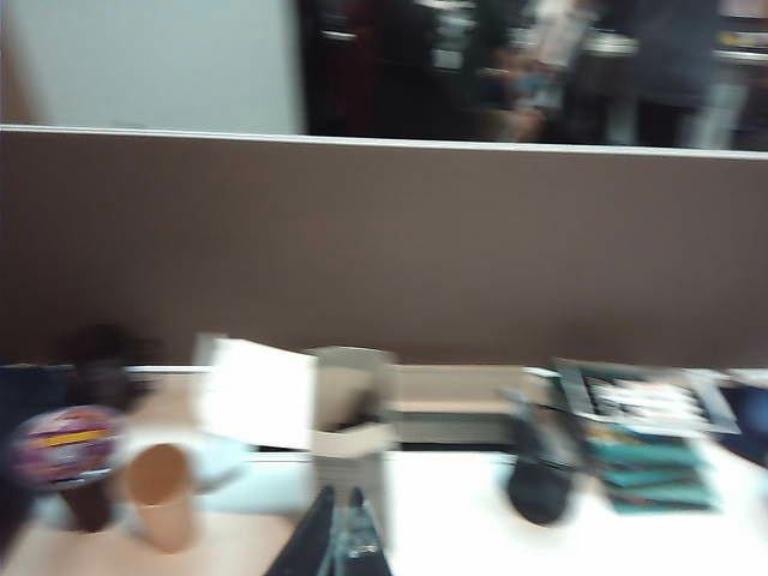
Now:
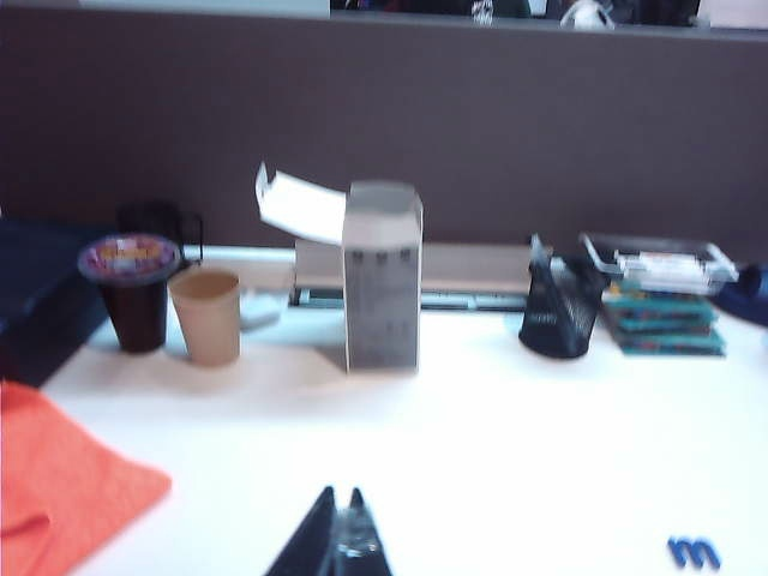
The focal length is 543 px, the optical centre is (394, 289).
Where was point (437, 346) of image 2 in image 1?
[414, 506]
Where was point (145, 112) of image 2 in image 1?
[94, 247]
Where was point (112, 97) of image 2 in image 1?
[55, 234]
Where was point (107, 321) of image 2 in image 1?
hidden
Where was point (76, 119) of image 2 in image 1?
[17, 254]
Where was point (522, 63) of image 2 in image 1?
[504, 196]
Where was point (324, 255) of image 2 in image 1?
hidden
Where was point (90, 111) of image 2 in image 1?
[32, 246]
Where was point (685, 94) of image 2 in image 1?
[678, 223]
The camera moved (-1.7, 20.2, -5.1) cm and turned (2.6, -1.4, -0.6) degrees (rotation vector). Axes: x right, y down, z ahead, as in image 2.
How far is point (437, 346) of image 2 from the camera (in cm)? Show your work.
Same point in image 1: (414, 506)
Lens distortion: small
Without the rotation = (414, 506) rotated by (-2.6, 1.4, 0.6) degrees = (425, 536)
Parallax in y = 536 - 346 = 190 px
Pixels from centre = 536 - 289 = 247 px
Depth = (focal length × move down - pixels from centre × move ahead) / parallax = (543 × 20.2 - 247 × (-5.1)) / 190 = (10968.6 - (-1259.7)) / 190 = 12228.3 / 190 = 64.4 cm
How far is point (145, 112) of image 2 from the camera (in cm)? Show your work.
Same point in image 1: (94, 247)
Lens distortion: small
Without the rotation = (94, 247) rotated by (-2.6, 1.4, 0.6) degrees = (112, 269)
Parallax in y = 269 - 112 = 157 px
Pixels from centre = 269 - 289 = -20 px
Depth = (focal length × move down - pixels from centre × move ahead) / parallax = (543 × 20.2 - (-20) × (-5.1)) / 157 = (10968.6 - 102) / 157 = 10866.6 / 157 = 69.2 cm
